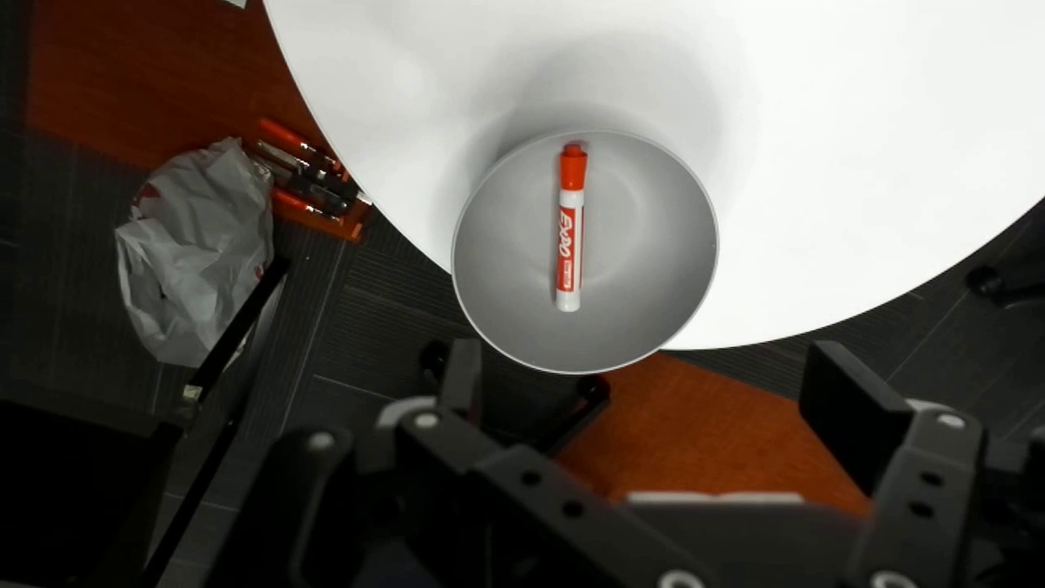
Input: What is the length of the plastic bag at x=197, y=254 at its widest or tallest, whichever is longer?
Output: approx. 34.2 cm
Input: When you look at this picture and think about how far things are from the camera, which would you say is nearer, the plastic bag at x=197, y=254 or the marker at x=571, y=236?
Output: the marker
Input: Planning a pinch grasp on the plastic bag at x=197, y=254: how wide is it?
Output: approx. 23.4 cm
